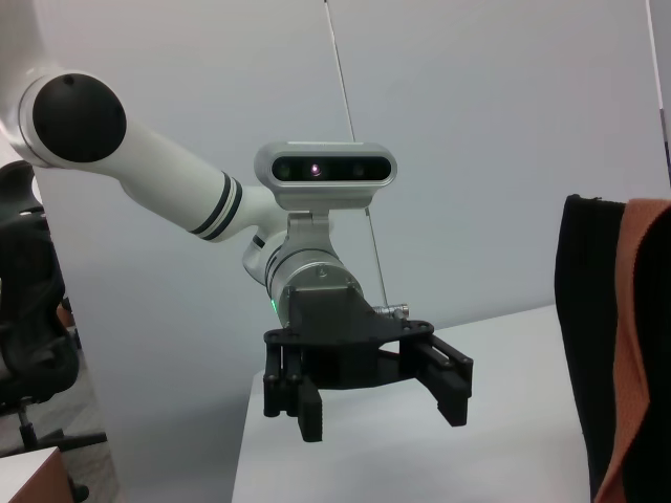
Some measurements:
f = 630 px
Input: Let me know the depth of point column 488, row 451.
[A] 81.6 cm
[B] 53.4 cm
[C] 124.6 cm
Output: B
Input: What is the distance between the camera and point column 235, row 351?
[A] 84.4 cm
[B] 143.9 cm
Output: A
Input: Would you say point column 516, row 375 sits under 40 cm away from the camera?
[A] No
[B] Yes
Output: A
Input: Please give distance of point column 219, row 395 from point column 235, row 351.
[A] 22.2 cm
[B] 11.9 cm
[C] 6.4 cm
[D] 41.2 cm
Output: C
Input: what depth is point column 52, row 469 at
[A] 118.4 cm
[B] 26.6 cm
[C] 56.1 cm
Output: A
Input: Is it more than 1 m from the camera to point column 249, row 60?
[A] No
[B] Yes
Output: A
